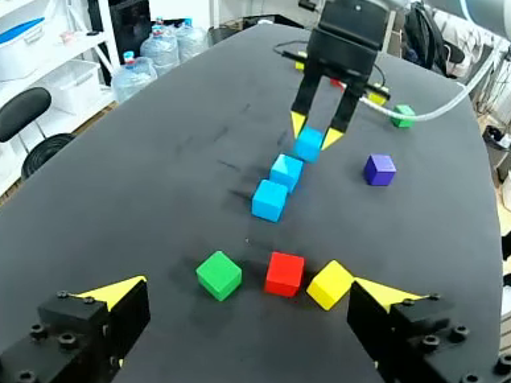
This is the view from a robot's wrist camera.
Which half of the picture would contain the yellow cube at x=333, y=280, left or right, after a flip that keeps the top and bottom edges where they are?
Left
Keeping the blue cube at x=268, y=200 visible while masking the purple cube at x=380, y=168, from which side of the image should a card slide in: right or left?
Right
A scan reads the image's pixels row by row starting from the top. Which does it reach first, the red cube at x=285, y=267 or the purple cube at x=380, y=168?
The purple cube
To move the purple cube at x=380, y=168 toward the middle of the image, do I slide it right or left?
Left
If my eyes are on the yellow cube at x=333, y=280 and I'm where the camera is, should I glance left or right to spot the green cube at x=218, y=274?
Left
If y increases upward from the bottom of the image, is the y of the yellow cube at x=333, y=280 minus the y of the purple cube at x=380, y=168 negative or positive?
Negative
